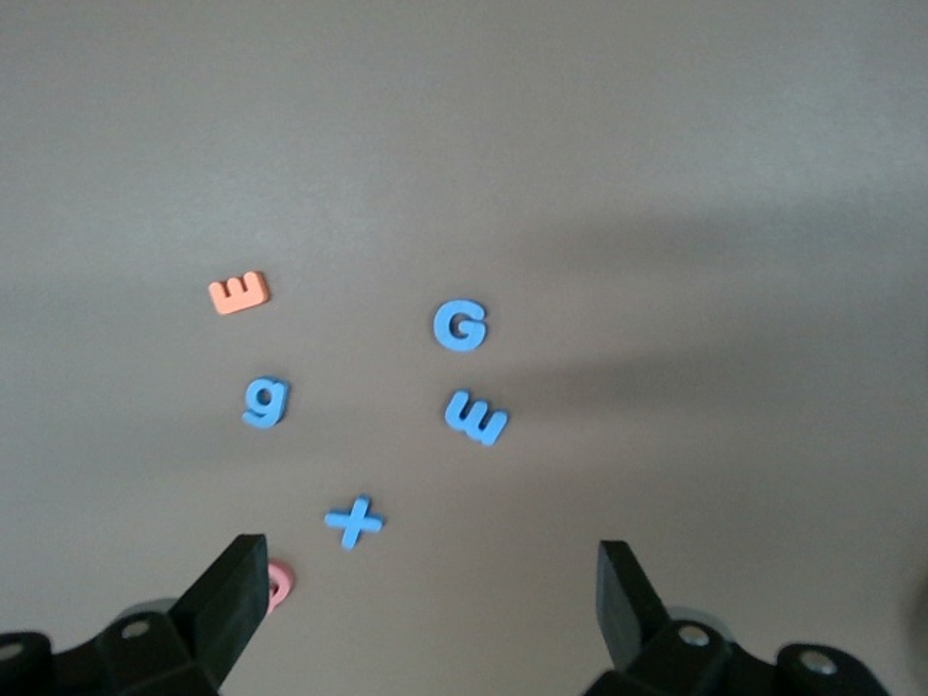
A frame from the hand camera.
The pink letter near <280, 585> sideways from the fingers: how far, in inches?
Should be 4.8 in to the left.
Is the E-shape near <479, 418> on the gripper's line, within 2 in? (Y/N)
Y
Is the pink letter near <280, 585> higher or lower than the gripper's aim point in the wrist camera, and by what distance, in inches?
Around 4.7 in down, I think.
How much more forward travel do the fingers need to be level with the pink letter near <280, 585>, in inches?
Close to 8.5 in.
